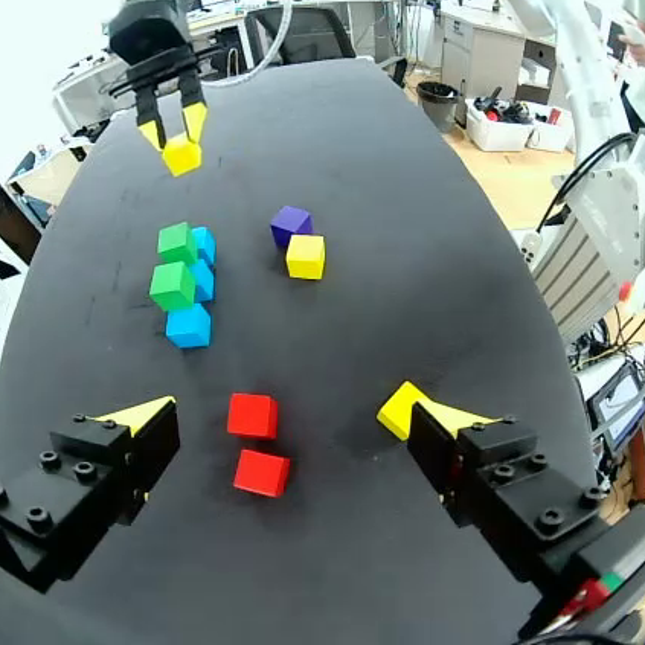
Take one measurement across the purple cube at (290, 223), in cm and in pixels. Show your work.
True span ≈ 3.9 cm
Endpoints: (273, 233), (308, 214)
Apparent span = √((308 − 273)² + (233 − 214)²) = 40 px
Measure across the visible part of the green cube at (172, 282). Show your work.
True span ≈ 4.1 cm
Endpoints: (172, 263), (172, 310)
Apparent span = 310 − 263 = 47 px
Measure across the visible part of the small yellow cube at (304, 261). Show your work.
True span ≈ 4.0 cm
Endpoints: (304, 235), (304, 278)
Apparent span = 278 − 235 = 43 px
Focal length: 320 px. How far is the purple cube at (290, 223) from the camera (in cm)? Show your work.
Distance from the camera = focal length × true span ÷ apparent span = 320 × 3.9 ÷ 40 = 31.2 cm
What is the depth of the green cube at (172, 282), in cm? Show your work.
Distance from the camera = focal length × true span ÷ apparent span = 320 × 4.1 ÷ 47 = 27.9 cm
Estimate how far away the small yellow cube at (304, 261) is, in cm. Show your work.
Distance from the camera = focal length × true span ÷ apparent span = 320 × 4.0 ÷ 43 = 29.8 cm
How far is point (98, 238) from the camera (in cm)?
39.9
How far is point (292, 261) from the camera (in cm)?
29.1
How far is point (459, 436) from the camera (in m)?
0.07
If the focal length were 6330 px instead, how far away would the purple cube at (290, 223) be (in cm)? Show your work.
Distance from the camera = focal length × true span ÷ apparent span = 6330 × 3.9 ÷ 40 = 617.2 cm
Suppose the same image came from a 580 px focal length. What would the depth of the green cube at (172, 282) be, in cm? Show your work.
Distance from the camera = focal length × true span ÷ apparent span = 580 × 4.1 ÷ 47 = 50.6 cm
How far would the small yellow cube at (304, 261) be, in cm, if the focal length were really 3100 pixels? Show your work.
Distance from the camera = focal length × true span ÷ apparent span = 3100 × 4.0 ÷ 43 = 288.4 cm
